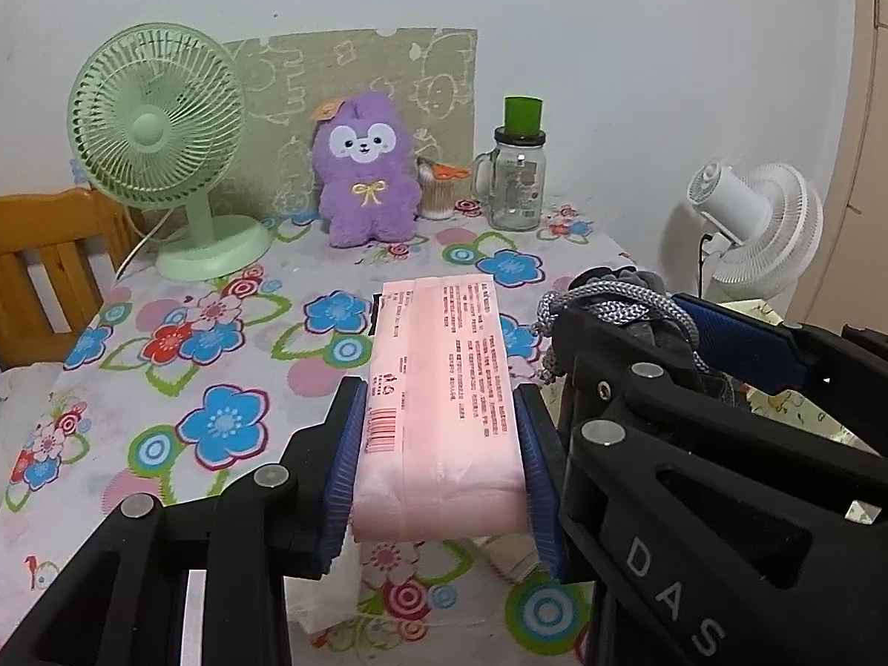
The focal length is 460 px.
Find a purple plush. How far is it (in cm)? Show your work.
Location: (371, 195)
Endpoints: (319, 176), (410, 163)
Apparent span = sqrt((410 - 319)^2 + (176 - 163)^2) = 92 px
Real span ≈ 12.7 cm
Distance from the camera = focal length * real span / apparent span = 460 * 12.7 / 92 = 63.5 cm
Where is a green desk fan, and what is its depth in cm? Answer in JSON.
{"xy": [156, 104], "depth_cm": 38.5}
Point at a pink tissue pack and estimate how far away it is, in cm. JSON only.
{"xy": [441, 456], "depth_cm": 9.8}
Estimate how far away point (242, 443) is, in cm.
32.4
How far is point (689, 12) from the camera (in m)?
0.668
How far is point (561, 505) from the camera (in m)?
0.068
